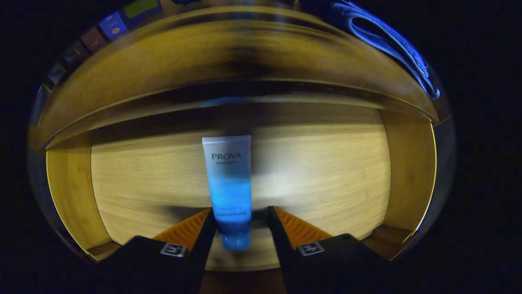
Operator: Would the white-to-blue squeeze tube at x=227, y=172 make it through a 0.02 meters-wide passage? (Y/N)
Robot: N
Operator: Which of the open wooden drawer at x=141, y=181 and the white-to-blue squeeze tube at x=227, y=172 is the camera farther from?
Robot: open wooden drawer
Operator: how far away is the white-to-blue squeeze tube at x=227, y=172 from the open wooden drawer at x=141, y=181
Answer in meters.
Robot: 0.124
